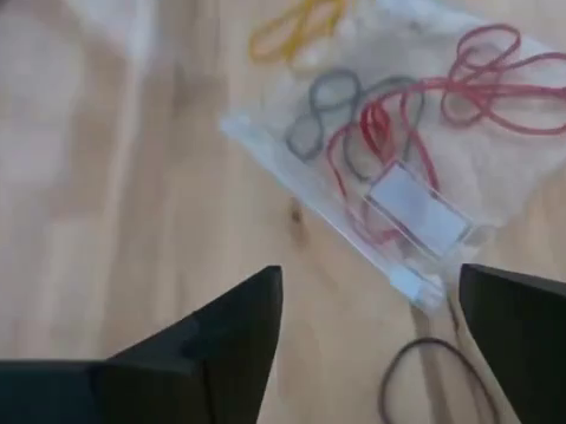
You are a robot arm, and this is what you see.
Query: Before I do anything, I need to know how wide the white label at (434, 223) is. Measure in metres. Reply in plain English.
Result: Side to side, the width of the white label at (434, 223) is about 0.022 metres.
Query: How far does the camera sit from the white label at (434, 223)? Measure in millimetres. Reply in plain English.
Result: The camera is separated from the white label at (434, 223) by 187 millimetres.
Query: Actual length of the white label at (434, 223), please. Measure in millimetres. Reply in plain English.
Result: From one end to the other, the white label at (434, 223) is roughly 50 millimetres.
